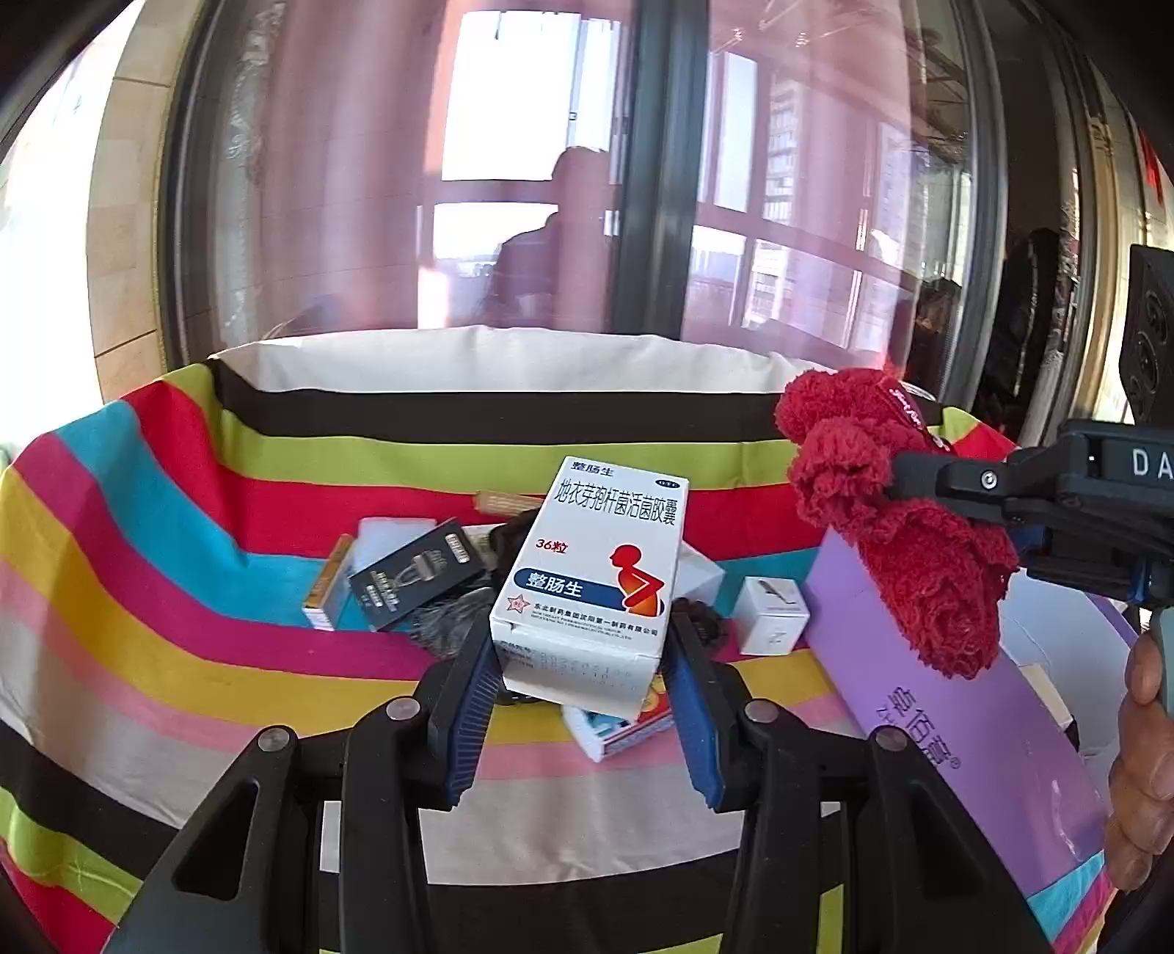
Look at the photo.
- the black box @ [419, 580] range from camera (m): 0.261
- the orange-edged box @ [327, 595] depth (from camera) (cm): 26.3
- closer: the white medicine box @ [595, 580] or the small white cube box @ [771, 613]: white medicine box
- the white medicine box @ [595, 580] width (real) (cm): 4.0
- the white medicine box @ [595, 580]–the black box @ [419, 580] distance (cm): 18.5
